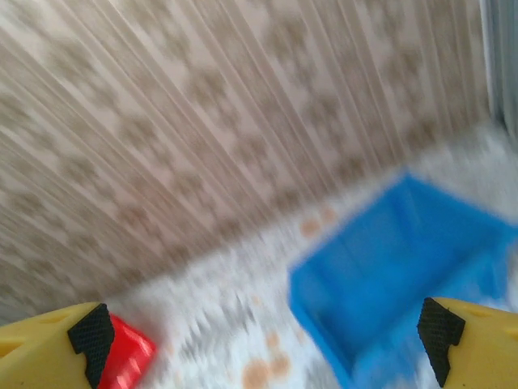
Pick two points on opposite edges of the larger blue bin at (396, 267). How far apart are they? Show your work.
True size ≈ 24.3 cm
Opposite edges: (319, 347), (485, 211)
Size in pixels = √((485 − 319)² + (347 − 211)²) = 215 px
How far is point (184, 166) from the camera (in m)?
0.580
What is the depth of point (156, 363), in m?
0.563
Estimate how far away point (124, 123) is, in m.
0.518
